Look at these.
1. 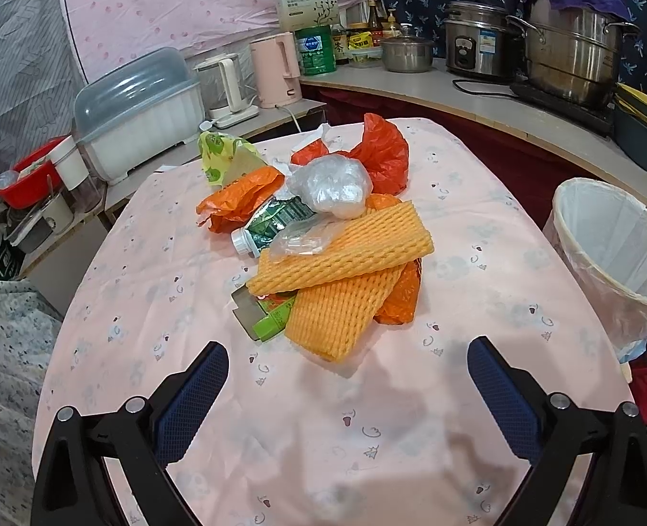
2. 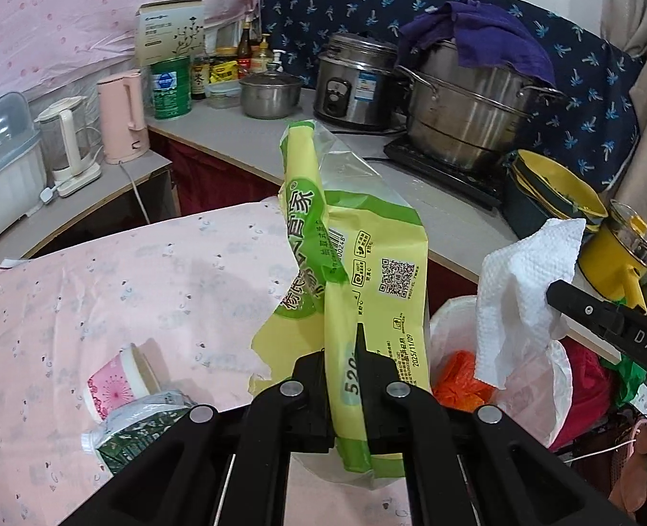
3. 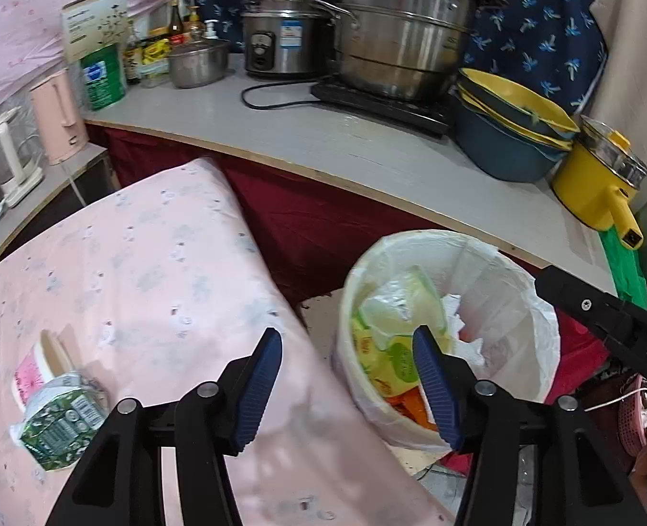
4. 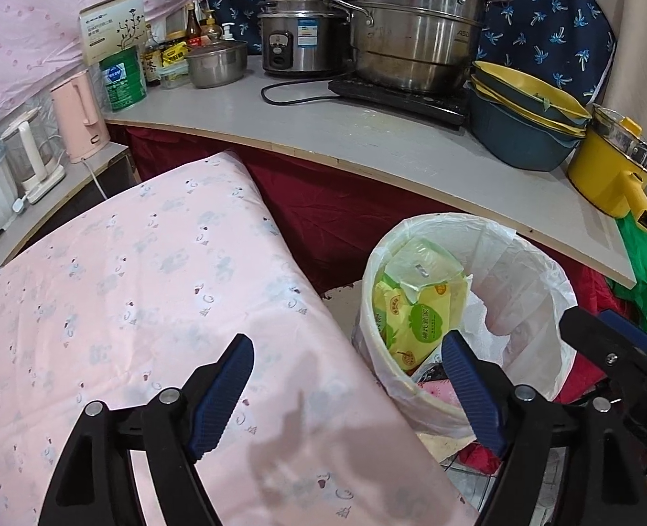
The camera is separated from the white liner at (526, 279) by 309 millimeters.
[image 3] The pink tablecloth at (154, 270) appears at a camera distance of 300 millimeters.
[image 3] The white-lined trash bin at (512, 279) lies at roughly 311 millimeters from the camera.
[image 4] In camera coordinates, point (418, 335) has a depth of 320 millimeters.
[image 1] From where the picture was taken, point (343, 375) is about 216 millimeters away.
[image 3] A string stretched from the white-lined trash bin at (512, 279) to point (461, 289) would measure 80 millimeters.
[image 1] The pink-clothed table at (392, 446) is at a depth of 170 millimeters.
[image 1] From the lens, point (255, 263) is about 320 millimeters away.
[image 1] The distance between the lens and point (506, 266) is 253 millimeters.
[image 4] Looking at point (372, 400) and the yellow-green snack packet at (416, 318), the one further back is the yellow-green snack packet at (416, 318).
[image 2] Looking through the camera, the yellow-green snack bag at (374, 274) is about 149 millimeters away.
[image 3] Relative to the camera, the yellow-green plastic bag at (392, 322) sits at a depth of 254 millimeters.
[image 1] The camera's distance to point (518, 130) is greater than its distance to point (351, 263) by 204 millimeters.
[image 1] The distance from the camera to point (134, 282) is 342 millimeters.
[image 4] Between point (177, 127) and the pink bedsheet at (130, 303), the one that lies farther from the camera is point (177, 127).
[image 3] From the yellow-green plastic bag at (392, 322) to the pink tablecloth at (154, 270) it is 265 millimeters.
